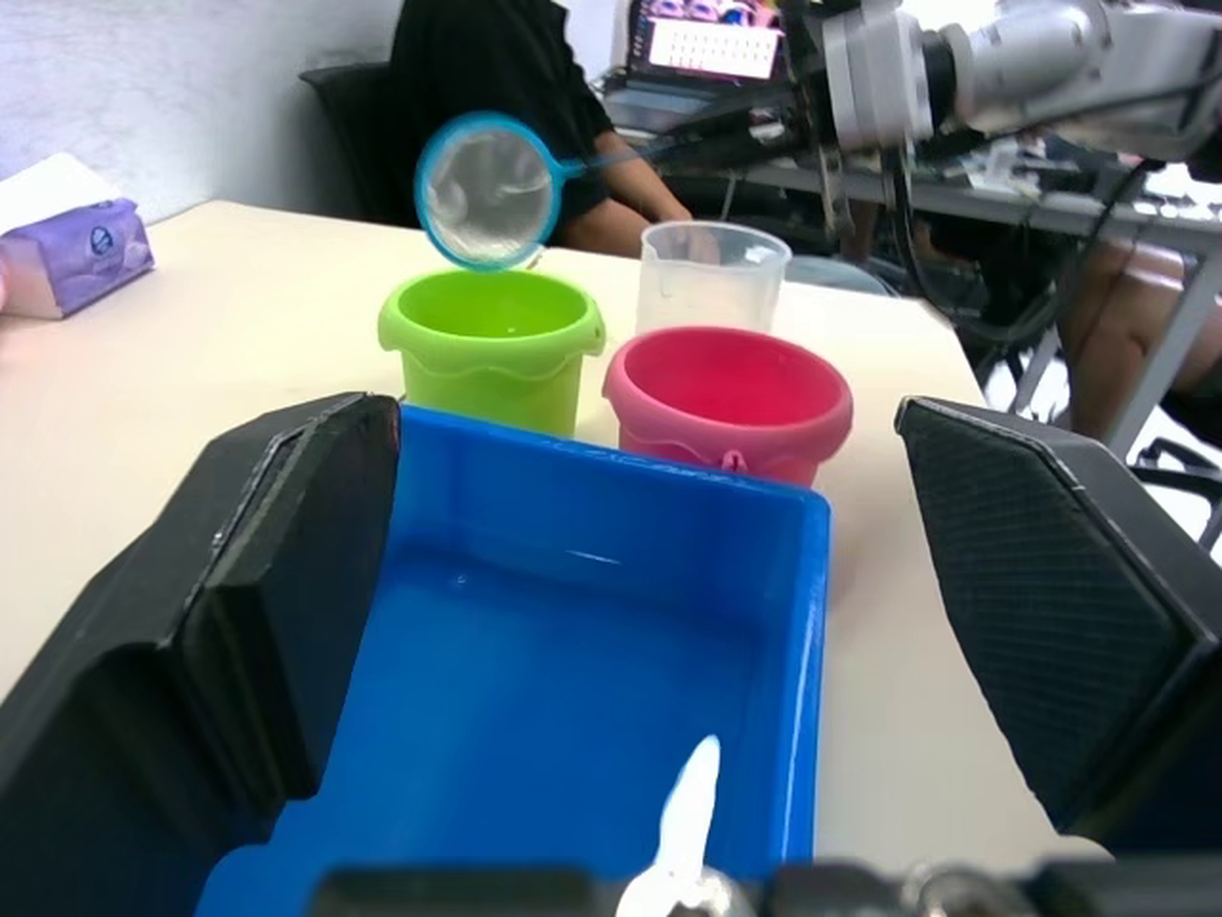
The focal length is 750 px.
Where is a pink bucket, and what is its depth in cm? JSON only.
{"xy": [732, 400], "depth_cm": 38.7}
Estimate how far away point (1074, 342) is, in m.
1.251
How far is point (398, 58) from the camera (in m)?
0.948
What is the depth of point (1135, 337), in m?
1.157
